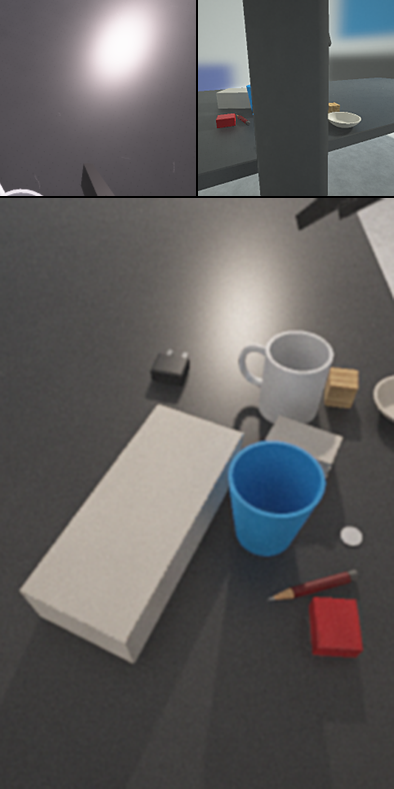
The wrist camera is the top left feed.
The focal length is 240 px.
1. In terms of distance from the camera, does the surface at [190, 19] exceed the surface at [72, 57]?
yes
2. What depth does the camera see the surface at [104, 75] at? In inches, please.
17.4 in
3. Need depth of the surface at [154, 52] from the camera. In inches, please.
19.7 in
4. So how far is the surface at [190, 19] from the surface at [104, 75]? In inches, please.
10.0 in
